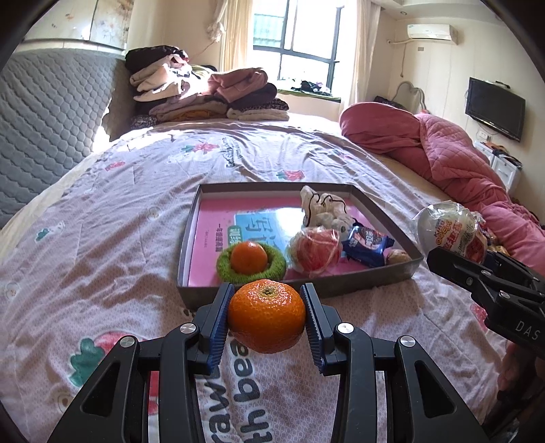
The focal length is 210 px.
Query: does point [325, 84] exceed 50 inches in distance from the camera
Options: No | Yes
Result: Yes
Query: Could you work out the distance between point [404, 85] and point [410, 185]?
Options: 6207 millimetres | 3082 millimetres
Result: 3082 millimetres
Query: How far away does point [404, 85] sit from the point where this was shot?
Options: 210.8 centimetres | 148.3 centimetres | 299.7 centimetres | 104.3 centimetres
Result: 210.8 centimetres
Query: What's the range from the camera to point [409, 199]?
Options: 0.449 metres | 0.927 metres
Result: 0.449 metres
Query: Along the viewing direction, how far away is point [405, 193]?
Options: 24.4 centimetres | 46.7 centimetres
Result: 46.7 centimetres
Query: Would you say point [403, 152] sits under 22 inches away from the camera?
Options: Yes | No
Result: No
